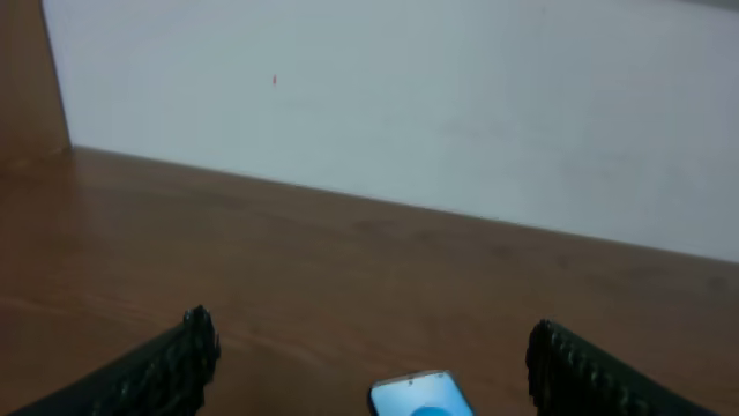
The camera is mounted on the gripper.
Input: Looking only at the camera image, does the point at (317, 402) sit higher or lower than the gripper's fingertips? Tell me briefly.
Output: In the camera image, the point at (317, 402) appears lower than the gripper's fingertips.
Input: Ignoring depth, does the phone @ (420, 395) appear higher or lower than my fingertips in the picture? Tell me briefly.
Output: In the picture, the phone @ (420, 395) appears lower than the fingertips.
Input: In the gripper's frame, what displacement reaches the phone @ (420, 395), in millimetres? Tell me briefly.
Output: Go 39 mm right, 189 mm down and 128 mm forward.
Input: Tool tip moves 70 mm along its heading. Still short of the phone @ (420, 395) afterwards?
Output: Yep
